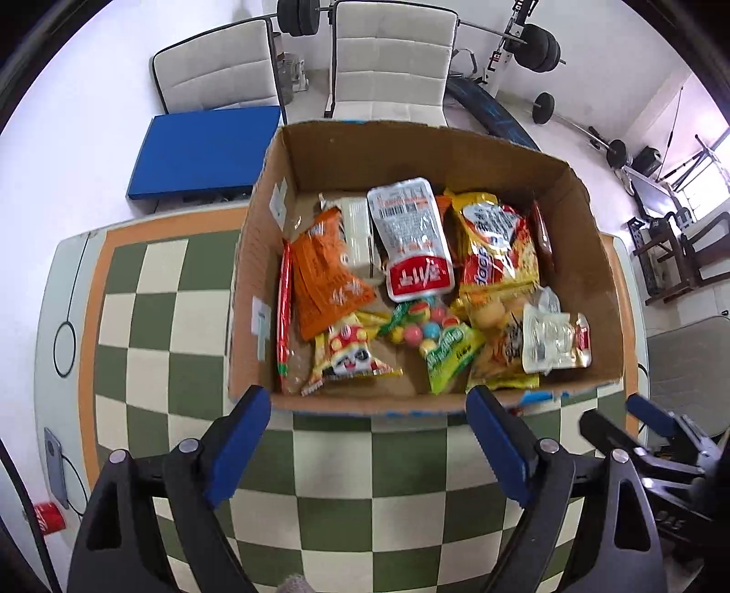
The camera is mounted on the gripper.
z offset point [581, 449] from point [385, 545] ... 3.3 cm
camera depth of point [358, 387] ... 25.1 cm
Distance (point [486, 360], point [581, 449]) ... 22.2 cm
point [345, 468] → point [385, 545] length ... 10.6 cm
